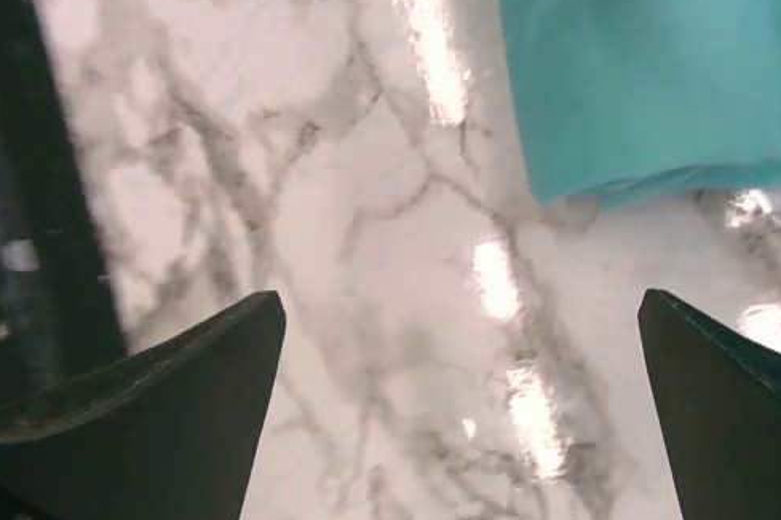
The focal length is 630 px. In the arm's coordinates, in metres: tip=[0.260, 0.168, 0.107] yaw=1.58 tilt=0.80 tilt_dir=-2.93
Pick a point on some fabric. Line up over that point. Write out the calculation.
Fabric: at (738, 13)
Going straight down, the gripper lands at: (520, 250)
Gap right in the picture ≈ 0.070 m
Gap up in the picture ≈ 0.075 m
Picture right, in the arm's axes = (cos(yaw), sin(yaw)) = (cos(1.58), sin(1.58)) = (-0.009, 1.000)
Picture up, in the arm's axes = (-sin(yaw), cos(yaw)) = (-1.000, -0.009)
Move = gap right · picture right + gap up · picture up = 0.070 · (-0.009, 1.000) + 0.075 · (-1.000, -0.009) = (-0.076, 0.069) m
Goal = tip + move = (0.260, 0.168) + (-0.076, 0.069) = (0.184, 0.237) m
Distance to move = √((-0.076)² + 0.069²) = 0.103 m
Already lined up (within 0.02 m)? 0.103 ≥ 0.02, so no
